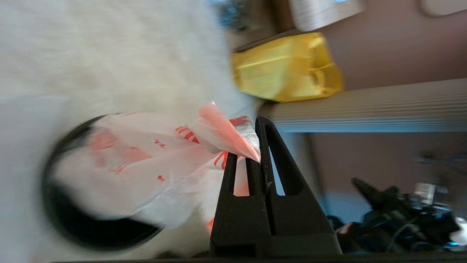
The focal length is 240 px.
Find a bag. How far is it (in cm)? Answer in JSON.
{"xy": [286, 70], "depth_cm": 86.8}
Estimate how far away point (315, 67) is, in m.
0.799
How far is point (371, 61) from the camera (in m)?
0.951
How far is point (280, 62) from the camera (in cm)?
86.2
